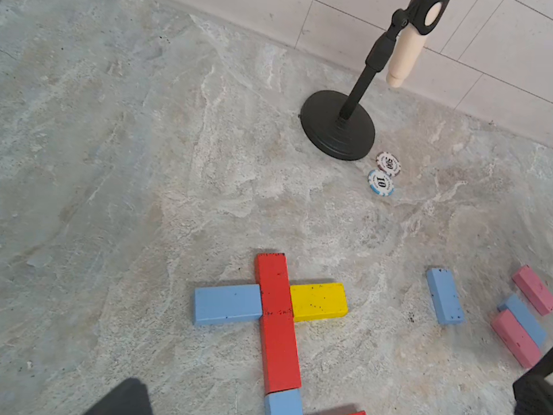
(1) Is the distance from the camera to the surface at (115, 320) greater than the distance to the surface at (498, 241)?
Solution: No
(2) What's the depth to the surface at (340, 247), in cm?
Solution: 44.9
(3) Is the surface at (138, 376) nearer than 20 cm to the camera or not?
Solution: No
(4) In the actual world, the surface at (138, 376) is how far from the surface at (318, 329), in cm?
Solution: 16.1
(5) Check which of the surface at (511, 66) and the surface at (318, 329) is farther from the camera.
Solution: surface at (511, 66)
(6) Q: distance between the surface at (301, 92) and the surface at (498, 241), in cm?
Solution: 35.7
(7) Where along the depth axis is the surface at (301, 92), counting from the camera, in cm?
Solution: 55.8
